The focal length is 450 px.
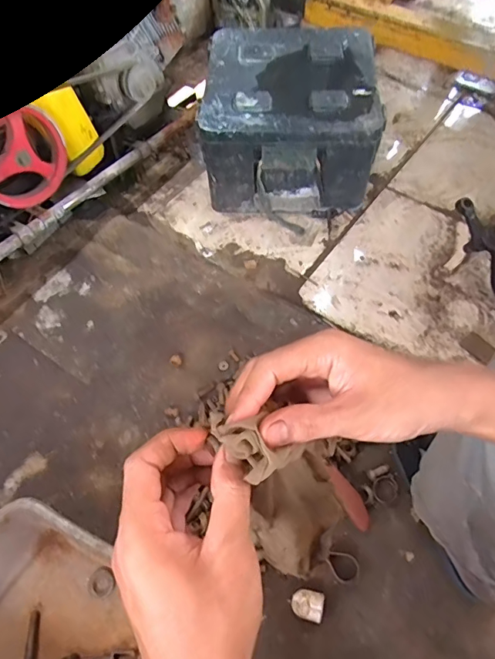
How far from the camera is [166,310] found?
3.008 ft

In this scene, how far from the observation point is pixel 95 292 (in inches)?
37.40

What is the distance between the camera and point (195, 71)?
1336mm

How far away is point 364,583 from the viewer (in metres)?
0.652

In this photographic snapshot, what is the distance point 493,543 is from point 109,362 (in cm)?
67.9

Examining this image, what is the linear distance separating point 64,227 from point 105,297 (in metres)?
0.223

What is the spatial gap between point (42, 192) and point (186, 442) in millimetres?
815

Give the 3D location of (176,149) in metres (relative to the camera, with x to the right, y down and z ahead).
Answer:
(-0.179, -0.457, 1.135)

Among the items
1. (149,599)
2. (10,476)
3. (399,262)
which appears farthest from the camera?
(399,262)

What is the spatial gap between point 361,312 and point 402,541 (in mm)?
425

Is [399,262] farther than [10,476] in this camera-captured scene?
Yes

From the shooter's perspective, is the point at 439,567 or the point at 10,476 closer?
the point at 439,567

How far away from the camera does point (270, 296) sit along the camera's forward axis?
926mm

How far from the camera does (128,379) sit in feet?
2.783

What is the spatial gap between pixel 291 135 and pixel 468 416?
738 mm

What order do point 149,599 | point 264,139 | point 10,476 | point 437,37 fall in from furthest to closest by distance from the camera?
point 437,37
point 264,139
point 10,476
point 149,599

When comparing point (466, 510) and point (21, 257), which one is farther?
point (21, 257)

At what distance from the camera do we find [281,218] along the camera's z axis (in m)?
1.042

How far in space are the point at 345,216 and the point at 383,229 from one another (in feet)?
0.297

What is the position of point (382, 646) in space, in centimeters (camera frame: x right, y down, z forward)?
(18.7, 43.8, 61.7)

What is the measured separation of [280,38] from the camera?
100.4 centimetres

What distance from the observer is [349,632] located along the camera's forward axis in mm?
626

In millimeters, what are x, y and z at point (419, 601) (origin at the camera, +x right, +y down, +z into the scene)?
(248, 394, 647)
